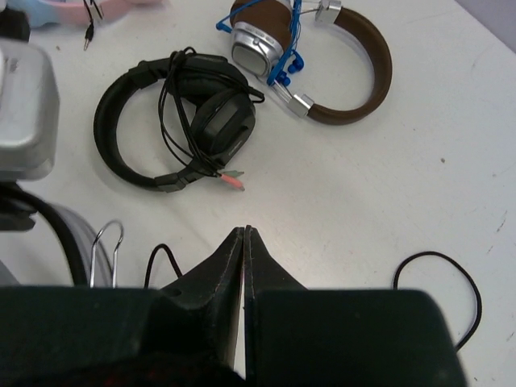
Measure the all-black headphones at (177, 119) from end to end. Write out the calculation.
Actual size ~ 17.6 cm
Edge pixels: (100, 101), (248, 137)
Size in the image = sqrt((248 - 100)**2 + (137 - 101)**2) = 152 px
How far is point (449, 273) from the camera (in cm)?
38.9
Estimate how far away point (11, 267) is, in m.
0.350
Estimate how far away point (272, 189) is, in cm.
39.2
